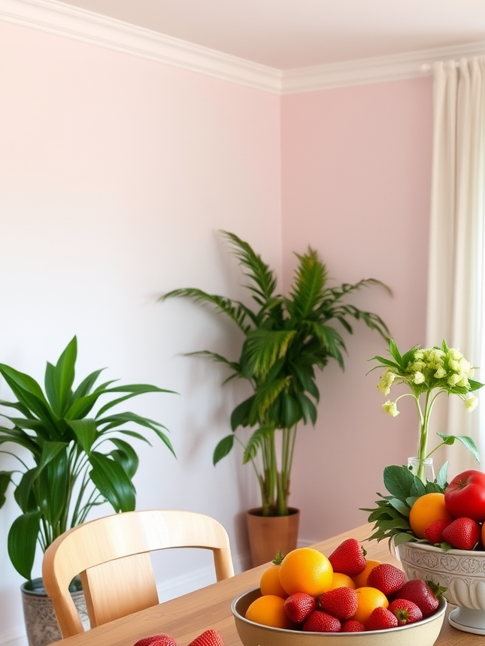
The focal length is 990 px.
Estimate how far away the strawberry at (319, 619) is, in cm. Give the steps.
Edge pixels: (302, 624), (341, 625)
Actual size ≈ 5.1 cm
Apparent size = √((341 − 302)² + (625 − 624)²) = 39 px
Distance from the camera = focal length × actual size / apparent size = 990 × 5.1 / 39 = 129.5 cm
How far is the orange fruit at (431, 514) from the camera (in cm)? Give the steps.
Edge pixels: (410, 526), (449, 511)
Actual size ≈ 6.9 cm
Apparent size = √((449 − 410)² + (526 − 511)²) = 42 px
Distance from the camera = focal length × actual size / apparent size = 990 × 6.9 / 42 = 162.6 cm
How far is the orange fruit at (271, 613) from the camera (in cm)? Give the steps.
Edge pixels: (245, 613), (292, 623)
Actual size ≈ 6.6 cm
Apparent size = √((292 − 245)² + (623 − 613)²) = 48 px
Distance from the camera = focal length × actual size / apparent size = 990 × 6.6 / 48 = 136.1 cm
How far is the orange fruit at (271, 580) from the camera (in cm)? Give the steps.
Edge pixels: (273, 561), (284, 598)
Actual size ≈ 5.6 cm
Apparent size = √((284 − 273)² + (598 − 561)²) = 39 px
Distance from the camera = focal length × actual size / apparent size = 990 × 5.6 / 39 = 142.2 cm
